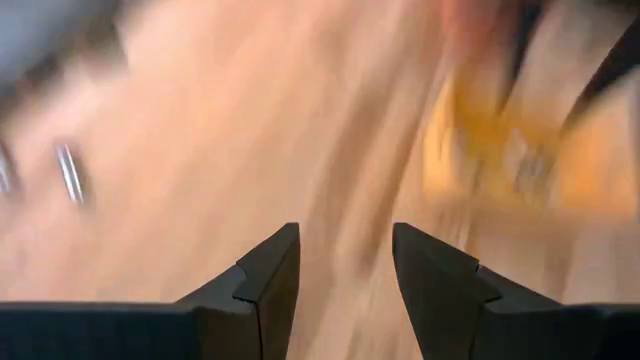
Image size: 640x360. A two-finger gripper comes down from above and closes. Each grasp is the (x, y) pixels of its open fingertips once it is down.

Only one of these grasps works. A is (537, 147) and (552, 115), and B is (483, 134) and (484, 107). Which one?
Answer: B

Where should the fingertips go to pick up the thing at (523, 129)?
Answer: [[512, 143], [530, 111]]

